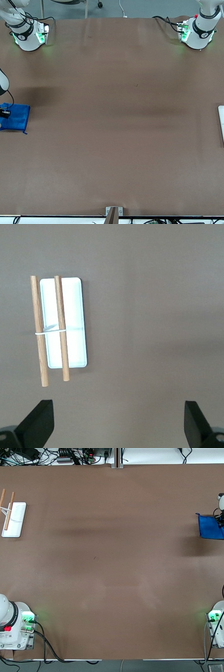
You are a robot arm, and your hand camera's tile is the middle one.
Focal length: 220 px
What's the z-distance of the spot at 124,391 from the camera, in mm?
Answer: 633 mm.
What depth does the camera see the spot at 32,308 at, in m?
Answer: Around 0.609 m.
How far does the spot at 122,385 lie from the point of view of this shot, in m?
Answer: Maybe 0.631 m.
